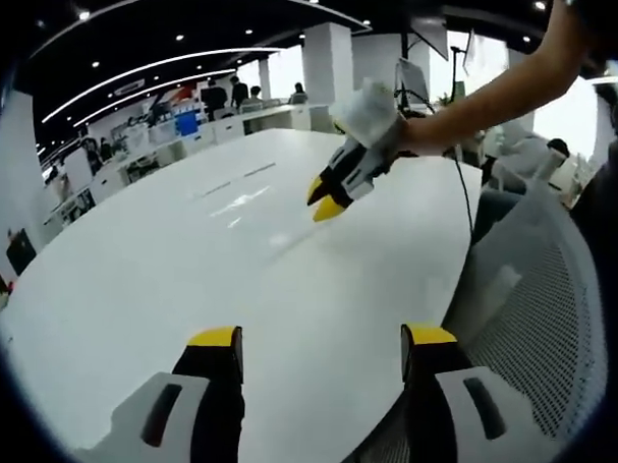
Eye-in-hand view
[request] If I'm looking through this camera, how far away is the broad white counter at (190,258) (m)?
[reply] 0.331 metres
[request] How far into the scene is the surface at (364,265), counting from the camera (m)?
[reply] 0.296 metres
[request] Need the camera-distance difference: the surface at (348,64) minus the surface at (441,349). Use m.
[reply] 3.508 metres
[request] What's the depth to the surface at (444,263) (m)?
[reply] 0.279 metres
[request] Camera-to-surface at (138,259) range (m)?
[reply] 0.335 metres
